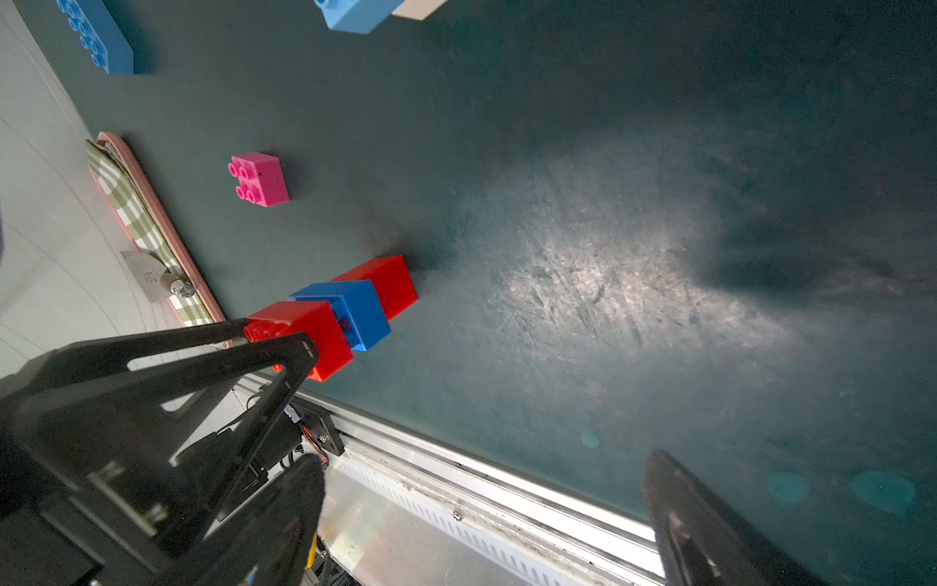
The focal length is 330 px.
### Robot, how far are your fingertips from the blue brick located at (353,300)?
About 112 mm

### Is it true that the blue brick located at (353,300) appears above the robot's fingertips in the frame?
Yes

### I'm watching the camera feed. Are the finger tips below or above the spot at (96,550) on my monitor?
Above

